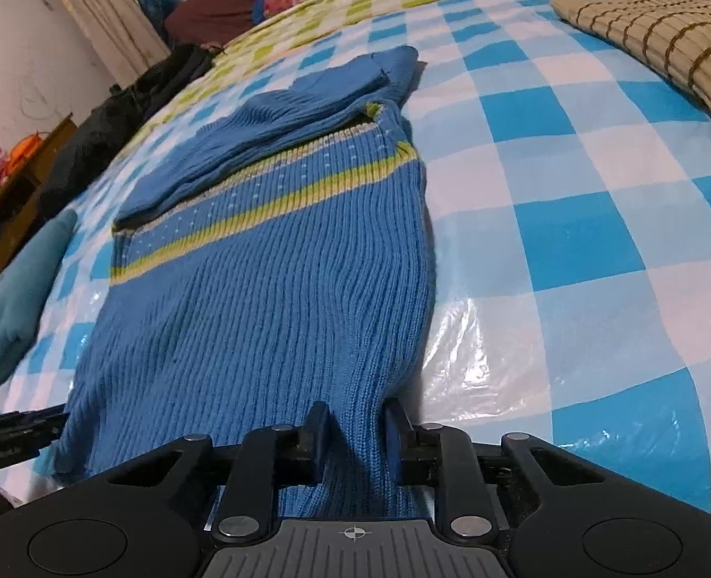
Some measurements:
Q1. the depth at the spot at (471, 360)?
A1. It's roughly 6 inches from the lens.

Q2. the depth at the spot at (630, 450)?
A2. It's roughly 4 inches from the lens.

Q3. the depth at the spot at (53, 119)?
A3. It's roughly 66 inches from the lens.

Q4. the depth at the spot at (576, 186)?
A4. It's roughly 7 inches from the lens.

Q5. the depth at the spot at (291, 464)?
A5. It's roughly 3 inches from the lens.

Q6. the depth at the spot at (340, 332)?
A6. It's roughly 7 inches from the lens.

